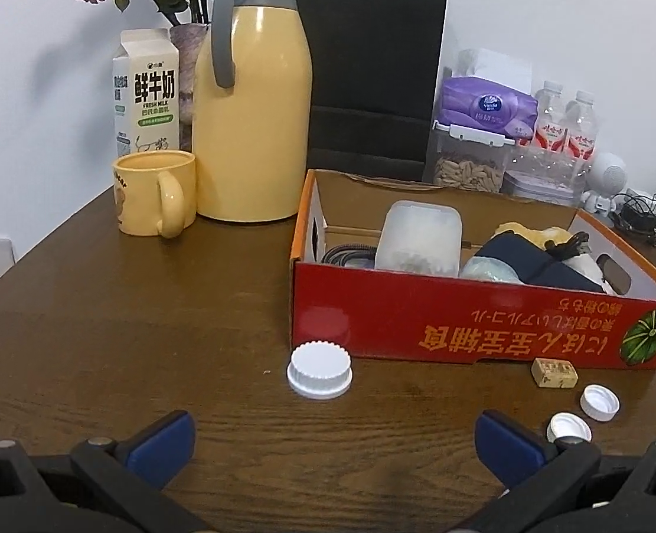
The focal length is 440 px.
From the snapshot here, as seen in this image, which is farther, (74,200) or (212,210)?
(74,200)

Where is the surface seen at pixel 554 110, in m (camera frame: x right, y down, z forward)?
(0.384, -0.277, 0.655)

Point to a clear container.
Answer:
(419, 239)

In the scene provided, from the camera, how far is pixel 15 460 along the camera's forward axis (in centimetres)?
7.0

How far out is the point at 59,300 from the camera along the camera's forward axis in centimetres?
33.3

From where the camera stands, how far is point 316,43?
552 millimetres

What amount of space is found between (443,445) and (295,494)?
3.54 inches

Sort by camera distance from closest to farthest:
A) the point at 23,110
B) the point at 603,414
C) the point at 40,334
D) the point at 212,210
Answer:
the point at 603,414 < the point at 40,334 < the point at 212,210 < the point at 23,110

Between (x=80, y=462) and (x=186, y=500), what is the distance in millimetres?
133

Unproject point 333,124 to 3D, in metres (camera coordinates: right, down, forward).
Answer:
(0.007, -0.199, 0.596)

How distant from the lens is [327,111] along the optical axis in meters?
0.590

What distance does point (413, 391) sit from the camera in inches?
10.75

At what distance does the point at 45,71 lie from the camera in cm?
63.7

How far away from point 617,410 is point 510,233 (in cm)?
19.9

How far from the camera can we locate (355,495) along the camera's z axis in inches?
7.82

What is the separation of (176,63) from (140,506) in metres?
0.578

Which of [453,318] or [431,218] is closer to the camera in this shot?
[453,318]

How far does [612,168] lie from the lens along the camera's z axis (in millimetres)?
650
